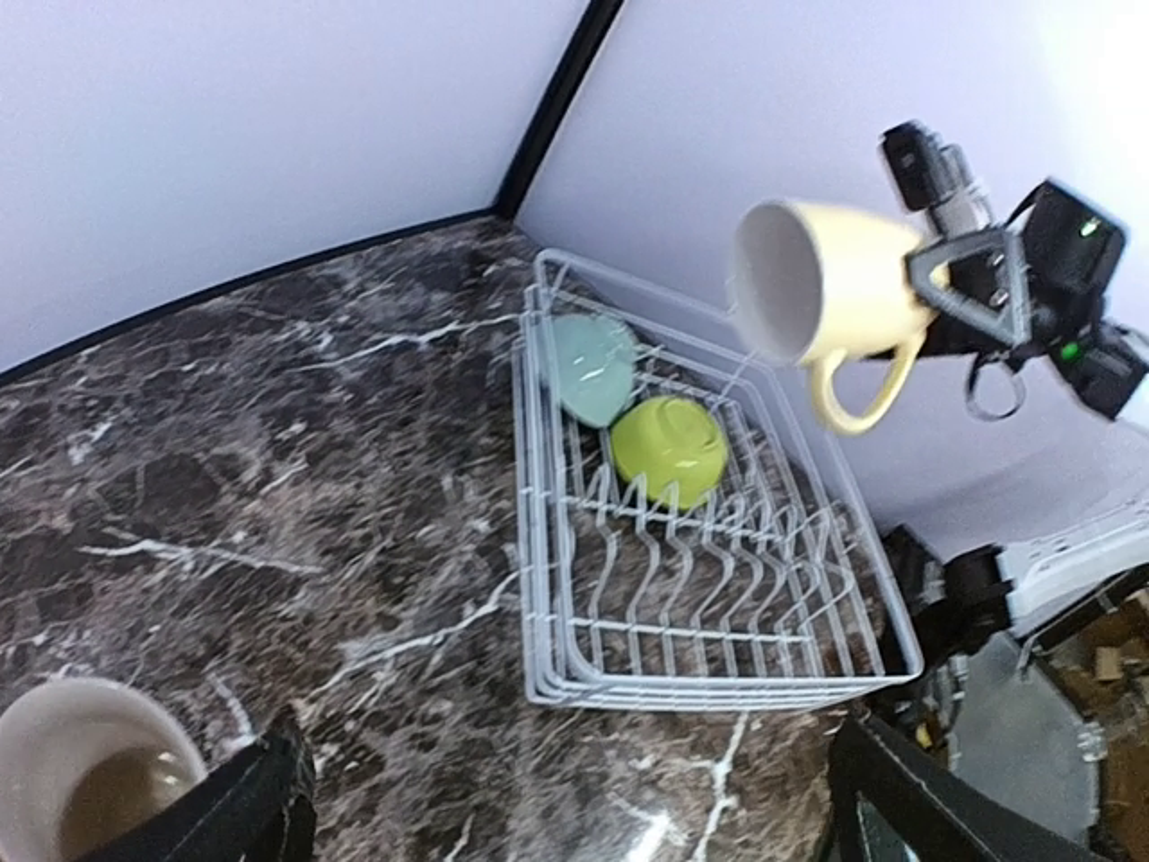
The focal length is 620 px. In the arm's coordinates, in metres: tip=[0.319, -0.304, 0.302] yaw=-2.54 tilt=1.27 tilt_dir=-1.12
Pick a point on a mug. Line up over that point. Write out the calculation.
Mug: at (819, 288)
Where the gripper would land: below the picture
Error right in the picture ≈ 0.105 m
Error up in the picture ≈ 0.186 m
Picture right, in the arm's axes = (cos(yaw), sin(yaw)) = (cos(-2.54), sin(-2.54)) = (-0.824, -0.566)
Picture up, in the arm's axes = (-sin(yaw), cos(yaw)) = (0.566, -0.824)
Move = error right × picture right + error up × picture up = 0.105 × (-0.824, -0.566) + 0.186 × (0.566, -0.824) = (0.019, -0.213) m
New position = tip + move = (0.319, -0.304) + (0.019, -0.213) = (0.338, -0.517) m
Distance to move = √(0.019² + (-0.213)²) = 0.214 m
Already lined up (within 0.02 m)? 0.214 ≥ 0.02, so no
